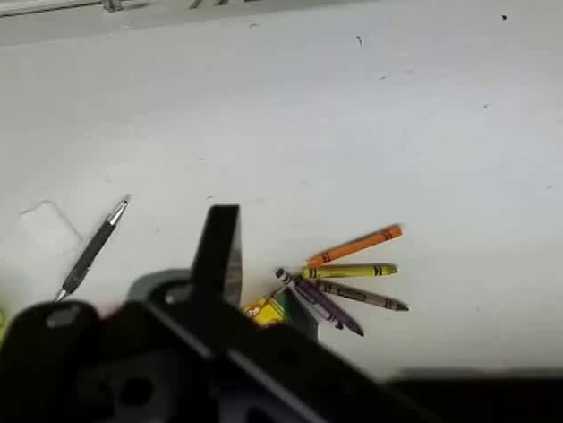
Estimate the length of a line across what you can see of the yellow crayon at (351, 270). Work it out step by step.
Physical size ≈ 8.8 cm
Opposite edges: (300, 273), (396, 269)
Apparent size = √((396 − 300)² + (273 − 269)²) = 96 px
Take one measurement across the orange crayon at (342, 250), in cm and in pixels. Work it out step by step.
Physical size ≈ 9.1 cm
Opposite edges: (306, 264), (400, 229)
Apparent size = √((400 − 306)² + (264 − 229)²) = 100 px
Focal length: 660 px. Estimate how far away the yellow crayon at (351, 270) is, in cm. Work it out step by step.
Depth = focal length × physical size ÷ apparent size = 660 × 8.8 ÷ 96 = 60.5 cm
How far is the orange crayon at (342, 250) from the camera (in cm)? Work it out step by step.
Depth = focal length × physical size ÷ apparent size = 660 × 9.1 ÷ 100 = 60.1 cm
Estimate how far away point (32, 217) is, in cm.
59.3
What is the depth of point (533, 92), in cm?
53.4
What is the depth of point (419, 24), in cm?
51.4
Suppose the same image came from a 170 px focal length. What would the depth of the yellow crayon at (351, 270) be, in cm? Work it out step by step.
Depth = focal length × physical size ÷ apparent size = 170 × 8.8 ÷ 96 = 15.6 cm
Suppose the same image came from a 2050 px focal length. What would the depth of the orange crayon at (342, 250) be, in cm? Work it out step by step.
Depth = focal length × physical size ÷ apparent size = 2050 × 9.1 ÷ 100 = 186.6 cm
